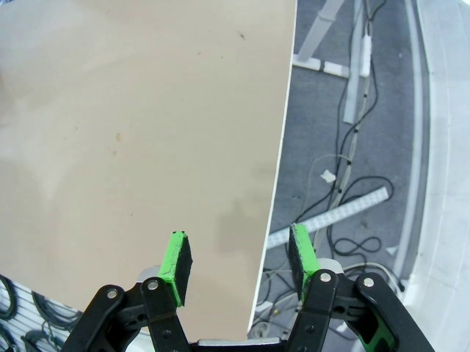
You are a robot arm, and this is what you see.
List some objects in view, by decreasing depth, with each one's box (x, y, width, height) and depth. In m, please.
1. white cable: [314, 21, 58, 228], 1.230 m
2. black cable: [333, 236, 49, 21], 1.227 m
3. white power strip: [266, 186, 123, 64], 1.223 m
4. black cable: [32, 292, 50, 39], 0.464 m

